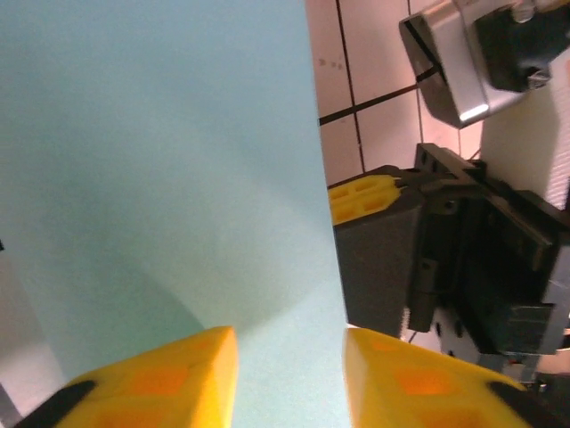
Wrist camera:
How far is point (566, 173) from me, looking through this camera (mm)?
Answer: 113 millimetres, roughly.
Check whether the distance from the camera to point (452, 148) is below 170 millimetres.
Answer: No.
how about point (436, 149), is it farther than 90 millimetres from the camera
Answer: Yes.
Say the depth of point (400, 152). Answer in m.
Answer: 0.264 metres, roughly.
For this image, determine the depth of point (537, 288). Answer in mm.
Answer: About 103 millimetres.
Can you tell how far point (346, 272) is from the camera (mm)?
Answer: Around 130 millimetres.
